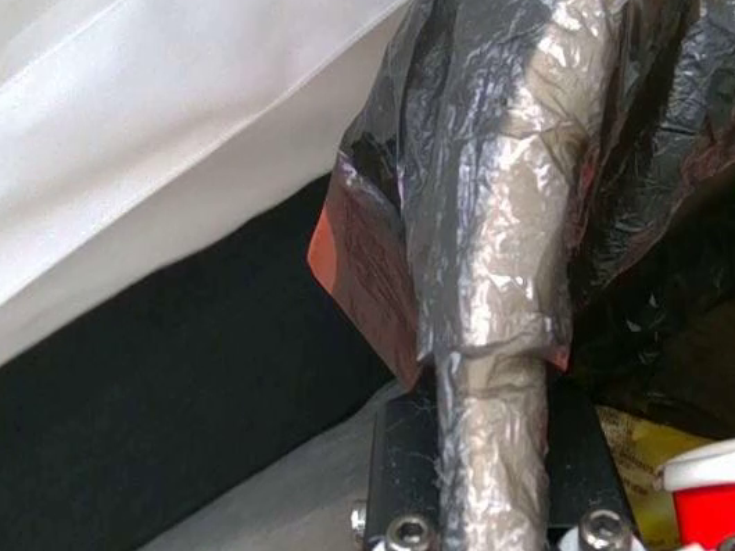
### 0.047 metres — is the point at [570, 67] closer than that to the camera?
Nope

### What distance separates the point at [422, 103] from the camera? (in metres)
It's roughly 0.124 metres from the lens.

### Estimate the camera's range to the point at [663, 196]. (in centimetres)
Maybe 12.3 centimetres.

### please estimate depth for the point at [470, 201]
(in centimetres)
10.1 centimetres, roughly.

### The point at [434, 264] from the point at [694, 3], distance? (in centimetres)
Looks like 5.5 centimetres.

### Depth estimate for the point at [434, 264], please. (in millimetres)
I'd say 107 millimetres.

